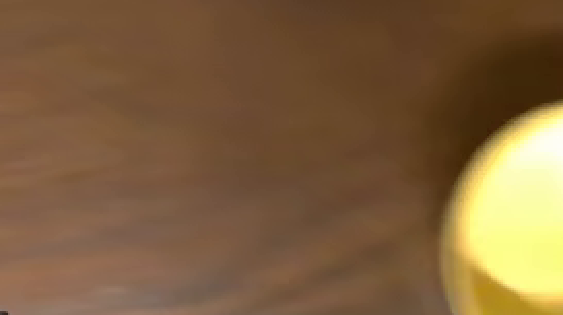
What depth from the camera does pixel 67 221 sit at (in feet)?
0.959

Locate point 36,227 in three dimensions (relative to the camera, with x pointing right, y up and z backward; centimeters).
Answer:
(-10.6, -3.0, -29.2)

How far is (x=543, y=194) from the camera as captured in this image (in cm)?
30.4

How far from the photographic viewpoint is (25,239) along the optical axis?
0.955ft

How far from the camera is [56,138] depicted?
0.962 ft

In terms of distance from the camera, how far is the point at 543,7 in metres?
0.309

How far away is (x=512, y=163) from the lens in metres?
0.303

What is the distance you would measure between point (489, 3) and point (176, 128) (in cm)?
15.5

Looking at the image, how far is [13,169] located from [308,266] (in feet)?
0.445

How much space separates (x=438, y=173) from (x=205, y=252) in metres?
0.110

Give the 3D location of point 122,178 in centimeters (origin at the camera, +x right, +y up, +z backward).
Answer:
(-7.0, -0.9, -29.5)

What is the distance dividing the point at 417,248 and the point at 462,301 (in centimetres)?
3.1

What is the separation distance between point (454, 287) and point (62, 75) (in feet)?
0.635

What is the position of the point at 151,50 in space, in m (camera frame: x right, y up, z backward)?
(-0.058, 0.048, -0.297)

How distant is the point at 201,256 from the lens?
295 millimetres

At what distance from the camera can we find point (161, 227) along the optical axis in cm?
29.5

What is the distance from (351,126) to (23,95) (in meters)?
0.146

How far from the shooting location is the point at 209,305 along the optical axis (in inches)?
11.60
